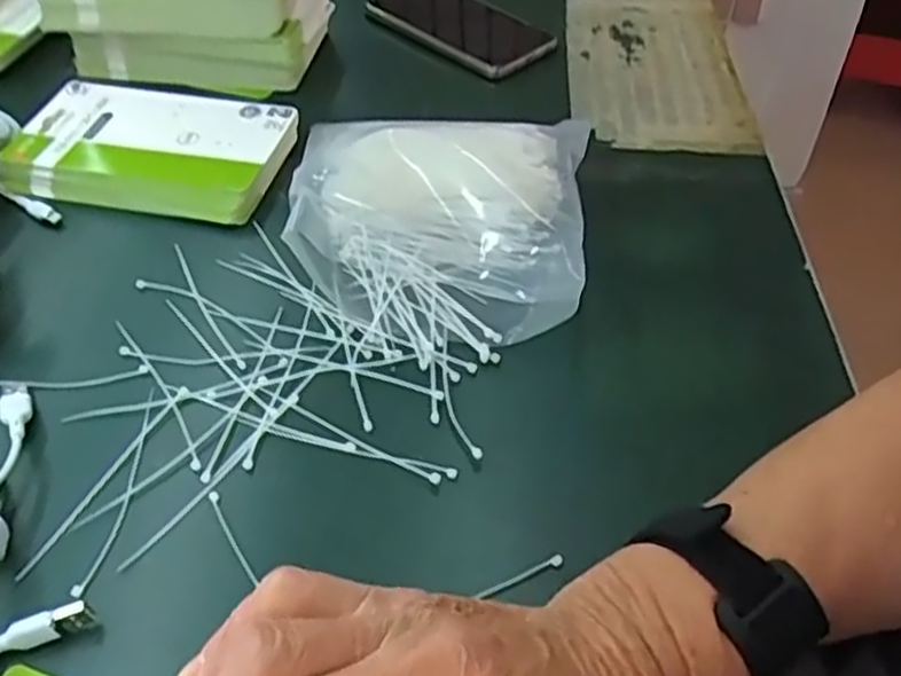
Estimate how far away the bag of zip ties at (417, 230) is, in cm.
51.5
